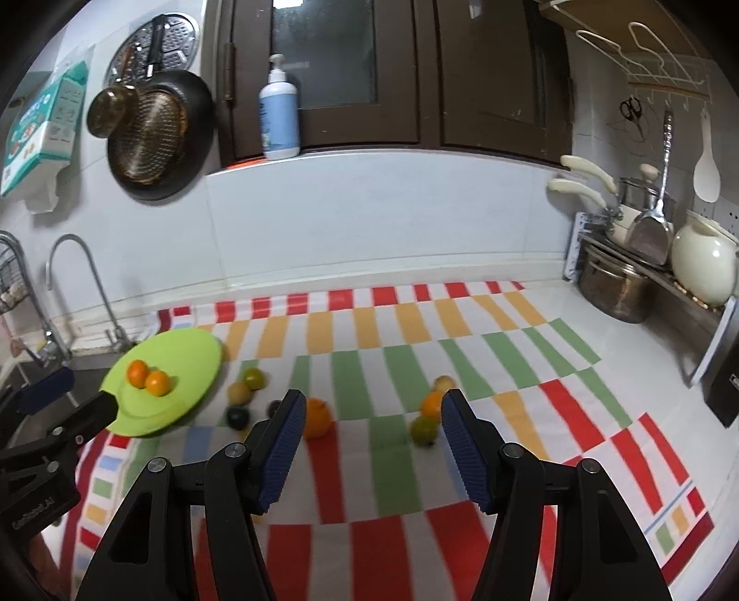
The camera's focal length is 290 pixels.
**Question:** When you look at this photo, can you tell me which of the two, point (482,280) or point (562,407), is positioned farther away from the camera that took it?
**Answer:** Point (482,280)

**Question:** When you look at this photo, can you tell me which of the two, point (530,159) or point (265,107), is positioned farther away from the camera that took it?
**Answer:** Point (530,159)

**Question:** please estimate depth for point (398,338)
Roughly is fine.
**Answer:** 40 centimeters

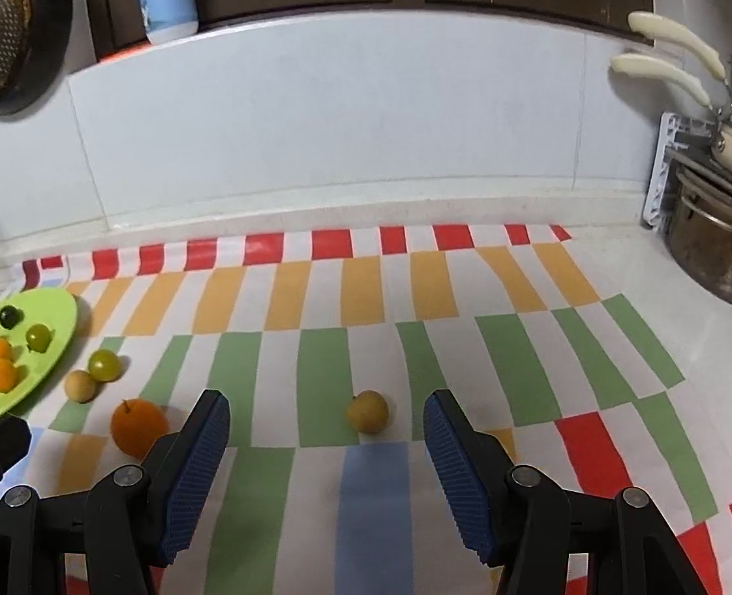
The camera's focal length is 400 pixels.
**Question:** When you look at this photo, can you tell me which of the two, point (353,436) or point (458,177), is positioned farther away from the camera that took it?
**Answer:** Point (458,177)

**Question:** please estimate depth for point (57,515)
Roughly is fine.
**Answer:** 6 centimeters

